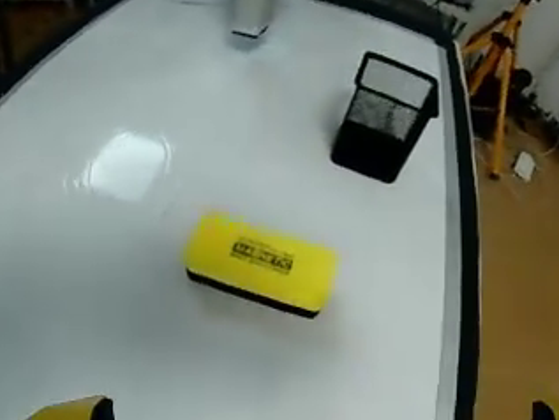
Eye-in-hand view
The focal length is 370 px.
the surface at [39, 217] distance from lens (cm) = 29.3
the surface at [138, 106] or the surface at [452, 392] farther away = surface at [138, 106]
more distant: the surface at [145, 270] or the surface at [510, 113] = surface at [510, 113]
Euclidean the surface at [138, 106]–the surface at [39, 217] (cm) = 16.7
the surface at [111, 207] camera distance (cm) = 31.0
